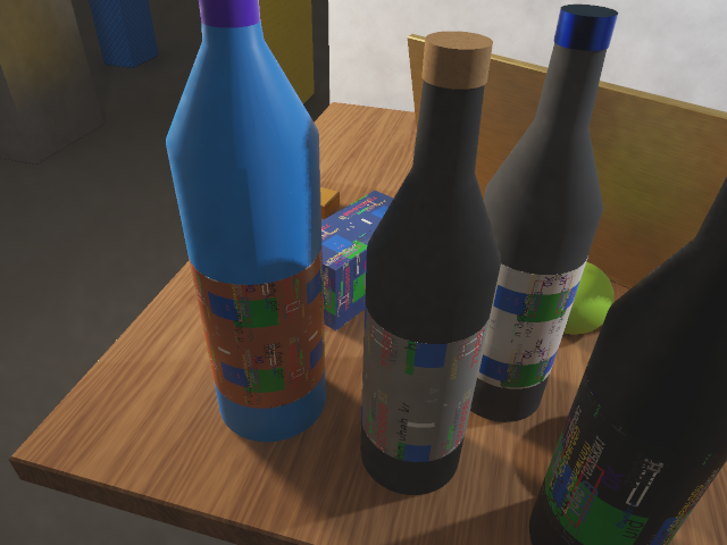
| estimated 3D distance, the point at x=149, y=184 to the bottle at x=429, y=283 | 200.6 cm. |
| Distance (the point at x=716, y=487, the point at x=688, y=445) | 20.9 cm. |
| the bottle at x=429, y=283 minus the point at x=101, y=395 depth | -17.9 cm. |
